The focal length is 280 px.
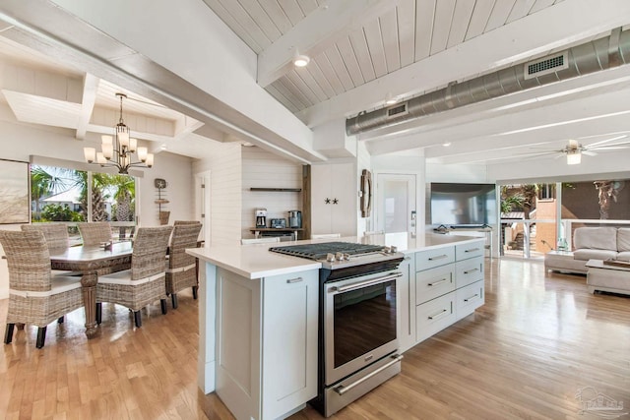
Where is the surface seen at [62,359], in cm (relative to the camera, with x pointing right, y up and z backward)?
(-208, -124, -231)

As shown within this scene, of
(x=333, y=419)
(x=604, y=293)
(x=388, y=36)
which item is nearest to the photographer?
(x=333, y=419)

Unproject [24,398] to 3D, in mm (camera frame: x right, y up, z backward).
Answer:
(-1900, -1235, -1830)

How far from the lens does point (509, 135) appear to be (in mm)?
5051

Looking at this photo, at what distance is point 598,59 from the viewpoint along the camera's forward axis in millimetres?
2041

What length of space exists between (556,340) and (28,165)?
7.18 meters

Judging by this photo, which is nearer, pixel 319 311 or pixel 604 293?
pixel 319 311

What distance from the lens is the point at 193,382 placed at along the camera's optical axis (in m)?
2.03

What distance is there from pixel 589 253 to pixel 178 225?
717 centimetres

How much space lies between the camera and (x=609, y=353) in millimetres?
2418

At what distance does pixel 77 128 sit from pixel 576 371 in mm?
6558

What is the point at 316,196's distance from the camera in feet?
17.0

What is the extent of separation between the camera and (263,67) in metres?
2.55

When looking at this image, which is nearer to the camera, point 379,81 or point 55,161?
point 379,81

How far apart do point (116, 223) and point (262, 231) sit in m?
3.08

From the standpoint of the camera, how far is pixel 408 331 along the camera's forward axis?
2369 millimetres

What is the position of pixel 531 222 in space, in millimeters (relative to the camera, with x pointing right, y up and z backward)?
(5620, -333, -7285)

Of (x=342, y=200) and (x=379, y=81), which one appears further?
(x=342, y=200)

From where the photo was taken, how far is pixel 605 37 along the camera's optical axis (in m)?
2.00

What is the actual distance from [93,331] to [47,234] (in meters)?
1.61

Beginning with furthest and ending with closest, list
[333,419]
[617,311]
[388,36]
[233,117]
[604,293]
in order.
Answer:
[604,293]
[617,311]
[233,117]
[388,36]
[333,419]

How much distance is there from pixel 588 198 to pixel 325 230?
20.9 feet

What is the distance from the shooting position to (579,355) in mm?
2387
